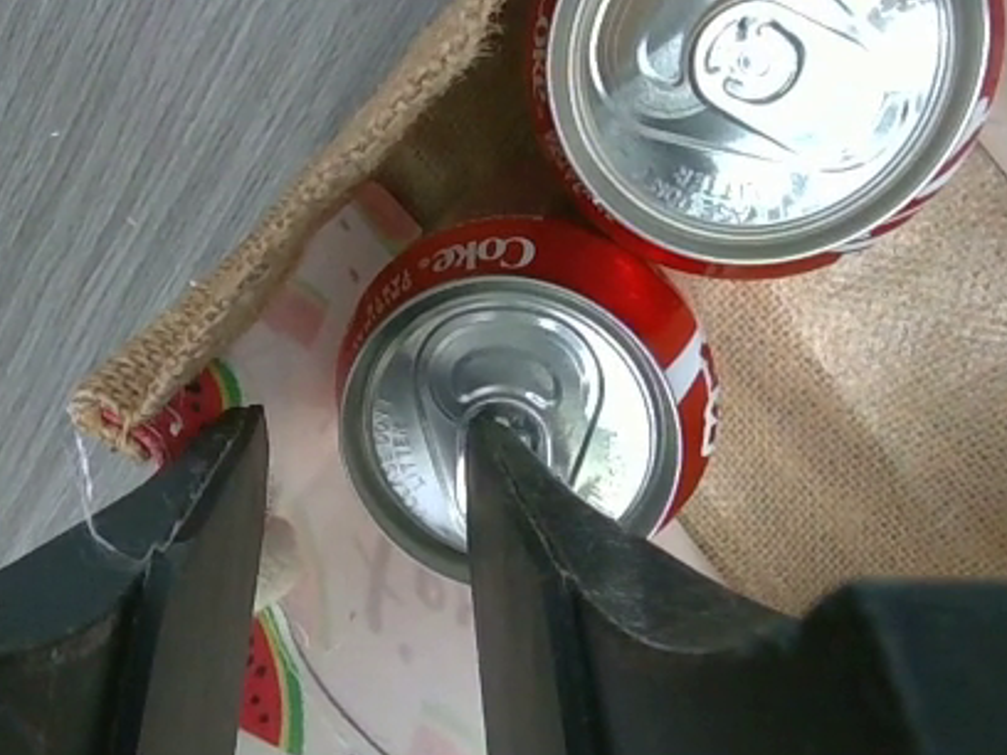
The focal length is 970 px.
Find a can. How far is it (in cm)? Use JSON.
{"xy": [768, 8], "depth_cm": 12.0}
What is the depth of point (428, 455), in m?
0.160
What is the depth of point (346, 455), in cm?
16.3
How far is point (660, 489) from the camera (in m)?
0.148
